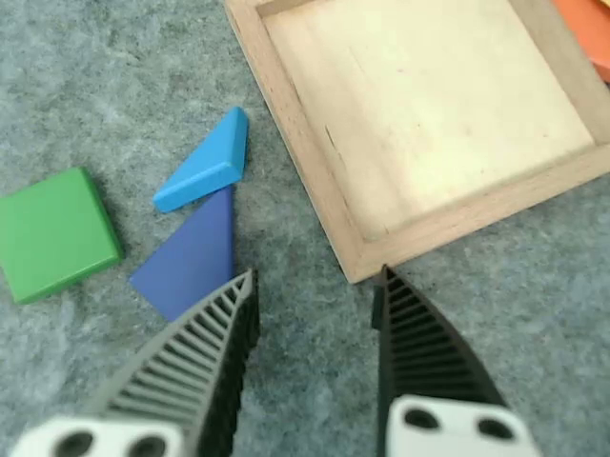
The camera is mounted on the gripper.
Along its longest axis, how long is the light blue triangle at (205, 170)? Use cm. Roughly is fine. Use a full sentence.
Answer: At full length, the light blue triangle at (205, 170) measures close to 4 cm.
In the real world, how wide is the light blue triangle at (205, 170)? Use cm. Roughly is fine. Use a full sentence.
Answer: Width-wise, the light blue triangle at (205, 170) comes in at 2 cm.
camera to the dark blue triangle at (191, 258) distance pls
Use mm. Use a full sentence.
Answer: The z-distance from the camera to the dark blue triangle at (191, 258) is 146 mm.
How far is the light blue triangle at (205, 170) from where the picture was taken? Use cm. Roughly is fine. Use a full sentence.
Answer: Along the camera's viewing axis, the light blue triangle at (205, 170) is 15 cm out.
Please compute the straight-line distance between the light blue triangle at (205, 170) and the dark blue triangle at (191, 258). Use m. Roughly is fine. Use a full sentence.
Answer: The distance separating the light blue triangle at (205, 170) and the dark blue triangle at (191, 258) is roughly 0.03 m.
